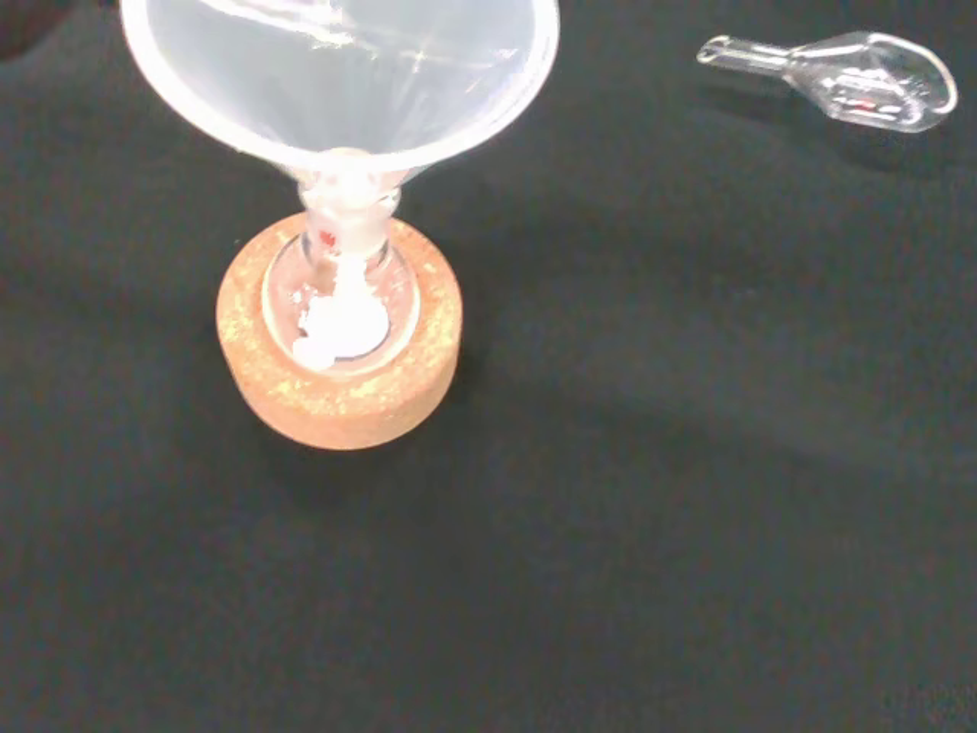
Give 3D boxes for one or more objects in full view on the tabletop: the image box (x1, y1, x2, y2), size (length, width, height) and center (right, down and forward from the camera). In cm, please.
1. clear pear-shaped glass flask: [698, 32, 959, 133], [10.7, 3.1, 2.4], [14.4, -12.3, 39.5] cm

